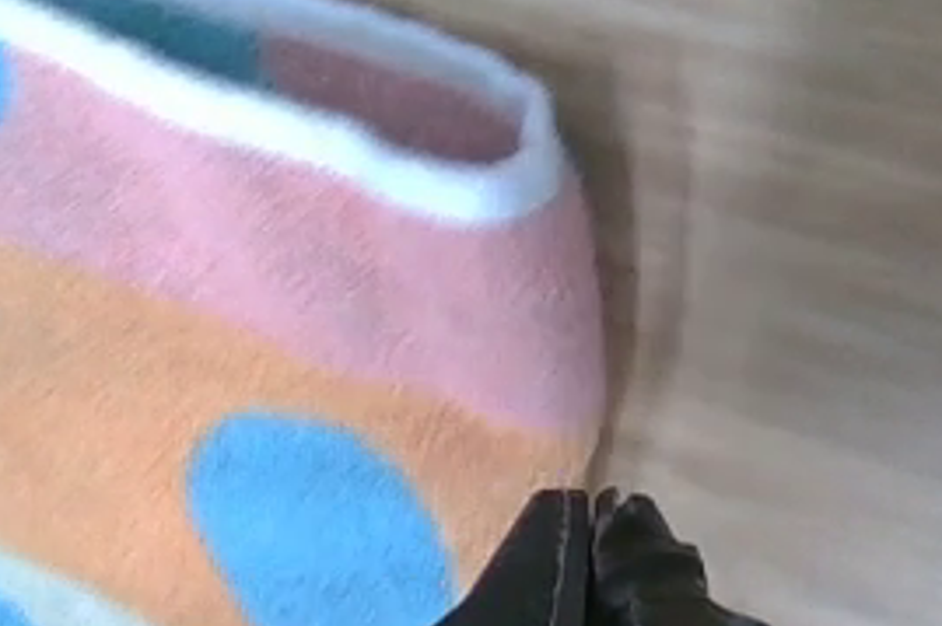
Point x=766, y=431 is 0.0 centimetres above the tabletop.
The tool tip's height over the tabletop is 2.6 centimetres.
